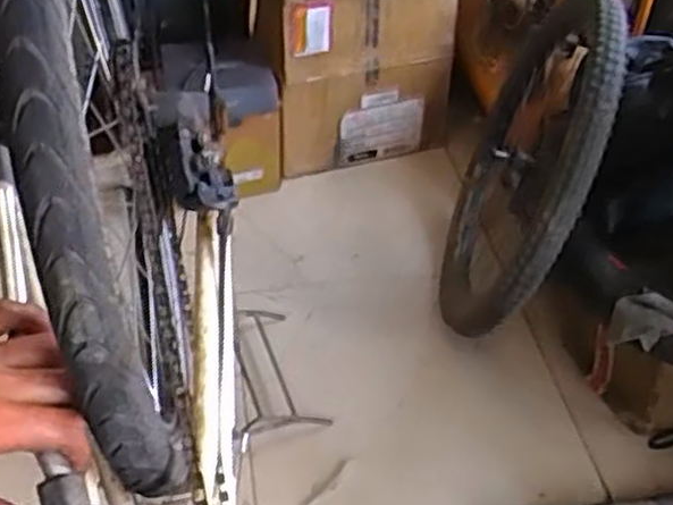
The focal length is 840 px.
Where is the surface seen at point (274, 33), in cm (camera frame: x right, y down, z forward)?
(-14.0, -49.1, 186.5)

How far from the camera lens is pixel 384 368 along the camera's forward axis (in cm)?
153.4

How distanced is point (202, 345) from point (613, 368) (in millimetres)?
1121

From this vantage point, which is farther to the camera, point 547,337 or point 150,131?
point 547,337

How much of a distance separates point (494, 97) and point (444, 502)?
3.252ft

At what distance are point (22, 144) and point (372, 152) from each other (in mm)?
1667

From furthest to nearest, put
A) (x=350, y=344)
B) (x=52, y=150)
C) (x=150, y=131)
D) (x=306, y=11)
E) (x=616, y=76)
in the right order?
(x=306, y=11)
(x=350, y=344)
(x=616, y=76)
(x=150, y=131)
(x=52, y=150)

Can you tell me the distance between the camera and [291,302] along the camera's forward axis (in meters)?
1.78

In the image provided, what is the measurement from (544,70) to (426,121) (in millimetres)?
403

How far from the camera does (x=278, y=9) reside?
5.936 ft

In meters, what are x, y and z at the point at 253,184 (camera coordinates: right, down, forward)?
(-0.188, -0.155, 1.901)

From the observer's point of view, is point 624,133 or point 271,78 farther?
point 271,78

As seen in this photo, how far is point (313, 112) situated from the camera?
1898 mm

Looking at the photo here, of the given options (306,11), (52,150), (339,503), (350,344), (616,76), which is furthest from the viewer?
(306,11)

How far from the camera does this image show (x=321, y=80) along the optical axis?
1844mm

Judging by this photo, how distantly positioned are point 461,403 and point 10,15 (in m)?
1.22

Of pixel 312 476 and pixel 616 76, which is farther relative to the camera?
pixel 312 476

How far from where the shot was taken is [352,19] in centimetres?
183.0

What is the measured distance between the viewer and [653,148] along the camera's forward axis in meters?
1.38

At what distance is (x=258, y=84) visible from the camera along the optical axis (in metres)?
1.80

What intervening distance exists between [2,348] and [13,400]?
34 millimetres

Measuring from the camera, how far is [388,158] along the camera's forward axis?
81.08 inches

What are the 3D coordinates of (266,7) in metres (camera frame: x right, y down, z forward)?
(-0.156, -0.544, 1.845)
